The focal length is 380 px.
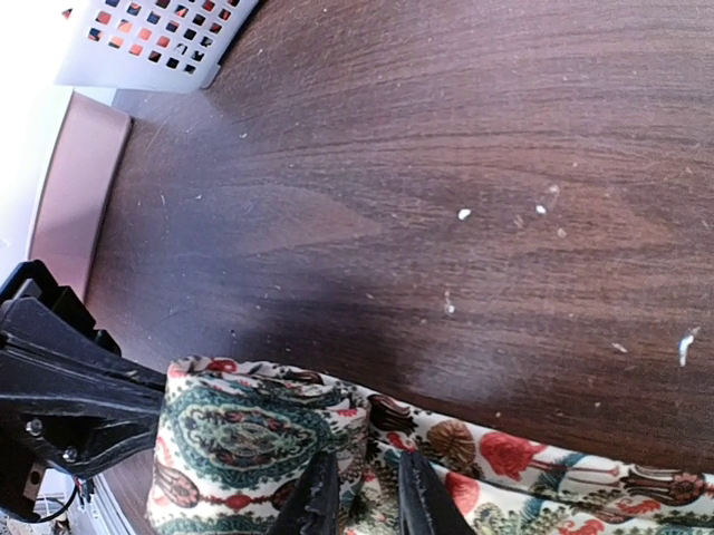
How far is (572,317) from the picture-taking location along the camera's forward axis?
78 mm

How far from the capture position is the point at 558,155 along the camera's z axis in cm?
8.5

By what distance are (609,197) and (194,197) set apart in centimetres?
20.5

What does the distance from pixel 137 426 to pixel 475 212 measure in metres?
0.128

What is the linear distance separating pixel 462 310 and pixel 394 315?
21mm

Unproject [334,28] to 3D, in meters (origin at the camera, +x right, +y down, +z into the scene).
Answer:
(-0.013, -0.109, 0.151)

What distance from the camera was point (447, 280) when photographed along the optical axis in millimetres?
101

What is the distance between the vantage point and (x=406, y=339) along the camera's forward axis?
10.6 centimetres

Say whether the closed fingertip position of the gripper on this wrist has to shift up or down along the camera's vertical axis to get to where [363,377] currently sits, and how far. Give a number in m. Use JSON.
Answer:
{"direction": "up", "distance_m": 0.020}

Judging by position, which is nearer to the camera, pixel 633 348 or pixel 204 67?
pixel 633 348

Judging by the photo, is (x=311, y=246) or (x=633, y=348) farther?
(x=311, y=246)

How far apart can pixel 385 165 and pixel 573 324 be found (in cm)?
7.5

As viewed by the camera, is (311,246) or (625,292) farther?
(311,246)

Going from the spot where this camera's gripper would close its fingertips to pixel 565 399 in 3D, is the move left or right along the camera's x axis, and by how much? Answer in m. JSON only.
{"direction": "right", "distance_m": 0.046}

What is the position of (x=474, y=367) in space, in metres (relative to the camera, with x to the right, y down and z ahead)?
(0.029, 0.026, 0.092)

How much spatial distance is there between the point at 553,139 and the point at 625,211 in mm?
27

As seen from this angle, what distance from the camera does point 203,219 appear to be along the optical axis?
193 mm

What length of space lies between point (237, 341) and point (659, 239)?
0.156m

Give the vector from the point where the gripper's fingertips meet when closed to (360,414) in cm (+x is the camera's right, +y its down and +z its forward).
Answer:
(-0.2, -1.6, 0.2)

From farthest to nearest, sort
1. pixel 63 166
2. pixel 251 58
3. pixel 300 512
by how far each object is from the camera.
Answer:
1. pixel 63 166
2. pixel 251 58
3. pixel 300 512

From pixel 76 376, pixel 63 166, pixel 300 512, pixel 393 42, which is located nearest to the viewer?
pixel 300 512

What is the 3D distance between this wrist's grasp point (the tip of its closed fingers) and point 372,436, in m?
0.013

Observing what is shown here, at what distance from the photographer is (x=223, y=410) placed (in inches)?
3.11

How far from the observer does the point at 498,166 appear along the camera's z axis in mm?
96

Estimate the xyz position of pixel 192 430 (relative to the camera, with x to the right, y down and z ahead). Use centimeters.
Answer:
(-4.0, 3.9, 7.7)

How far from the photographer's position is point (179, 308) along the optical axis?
19.8 centimetres

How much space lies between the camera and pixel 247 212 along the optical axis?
16.6 cm
